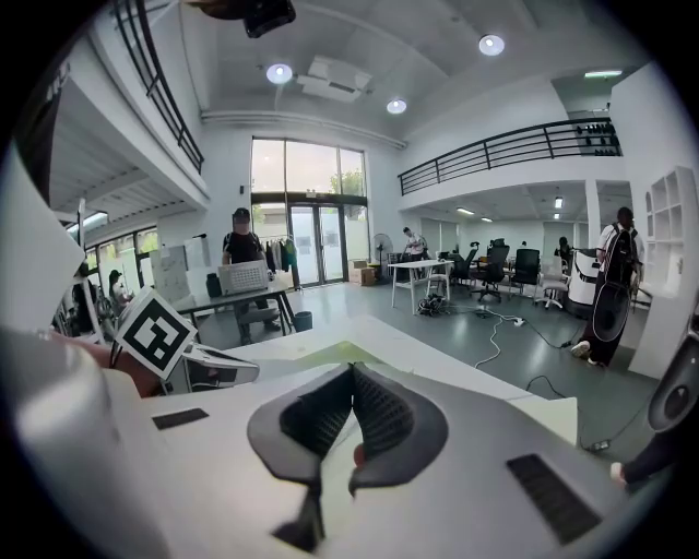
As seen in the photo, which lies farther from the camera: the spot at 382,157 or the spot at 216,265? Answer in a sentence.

It's the spot at 382,157.

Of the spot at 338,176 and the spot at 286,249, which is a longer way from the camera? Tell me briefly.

the spot at 338,176

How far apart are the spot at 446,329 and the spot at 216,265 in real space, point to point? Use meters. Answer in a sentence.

That's roughly 5.06 m.

